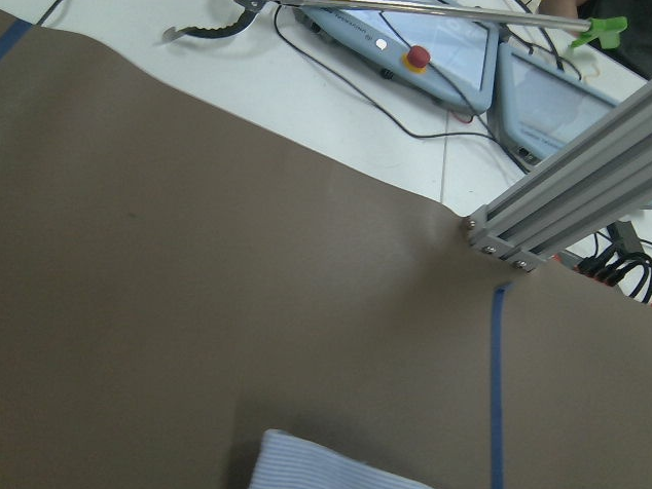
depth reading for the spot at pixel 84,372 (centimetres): 25.0
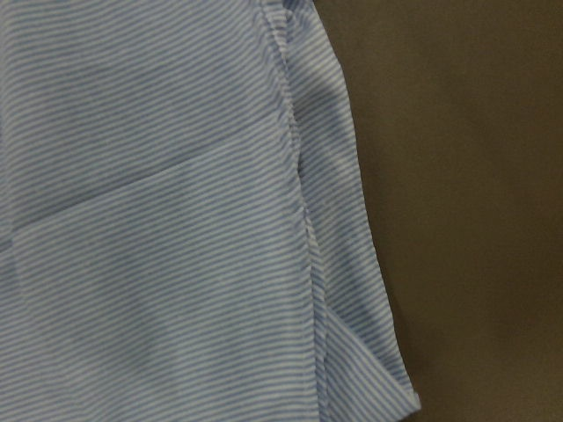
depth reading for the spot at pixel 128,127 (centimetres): 16.2
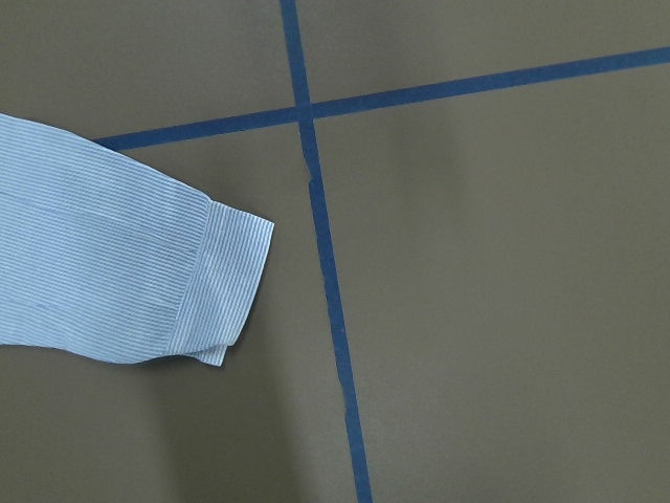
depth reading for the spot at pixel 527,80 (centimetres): 31.4
